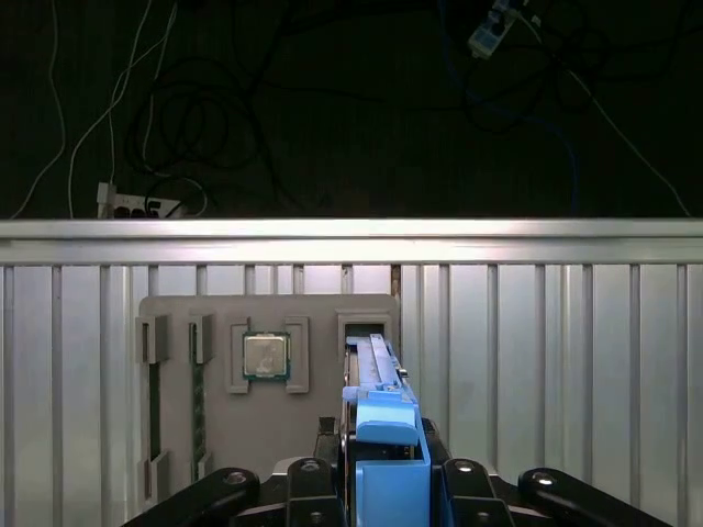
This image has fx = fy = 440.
1. what depth is pixel (595, 123) at
[inches]
47.1 inches
2. Need to know if pixel (261, 406) is further from the camera than pixel (386, 54).
Nope
3. camera to pixel (87, 443) distance pls
[inches]
13.9 inches
4. Is pixel (388, 119) nearer to the camera than pixel (305, 224), or the other way round?
Pixel (305, 224)
5. What's the range from the camera to pixel (152, 24)? [inches]
46.7 inches
6. How much is the distance from pixel (152, 24) to pixel (87, 443)? [inches]
47.9 inches
7. Work out how far pixel (305, 224) is from pixel (595, 123). [inches]
45.9 inches
8. how far pixel (261, 406) from pixel (388, 119)
[inches]
39.5 inches
